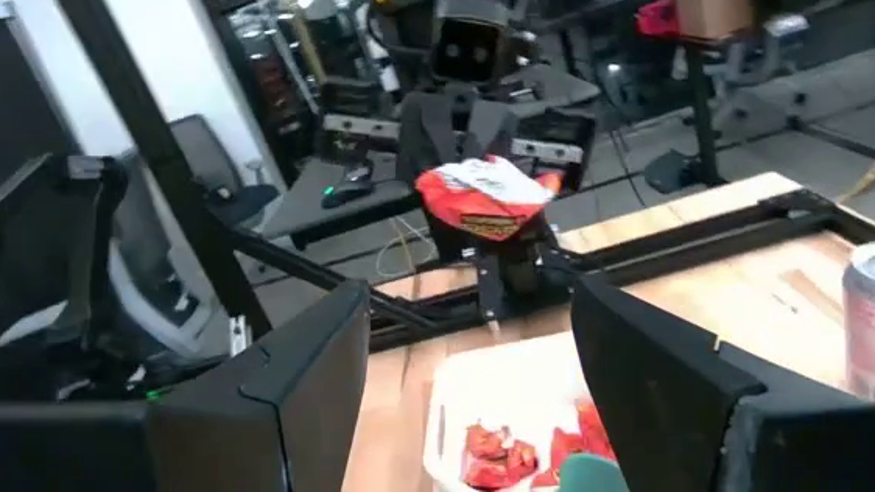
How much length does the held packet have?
about 7.5 cm
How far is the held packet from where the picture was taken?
about 28.5 cm
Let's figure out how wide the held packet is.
about 4.9 cm
